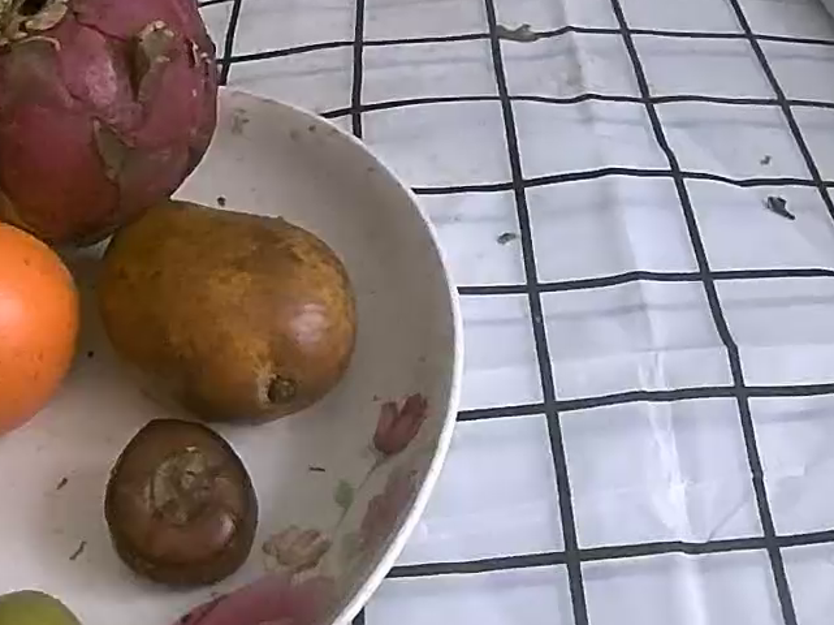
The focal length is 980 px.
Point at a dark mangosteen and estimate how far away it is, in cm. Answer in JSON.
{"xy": [180, 503], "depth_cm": 19.0}
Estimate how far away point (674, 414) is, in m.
0.229
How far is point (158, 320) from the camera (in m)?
0.200
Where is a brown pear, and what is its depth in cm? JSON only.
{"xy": [229, 311], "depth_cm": 19.5}
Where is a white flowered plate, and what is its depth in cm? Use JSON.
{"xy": [398, 246], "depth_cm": 22.3}
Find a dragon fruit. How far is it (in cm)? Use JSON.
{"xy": [73, 90], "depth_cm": 18.6}
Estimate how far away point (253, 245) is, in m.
0.202
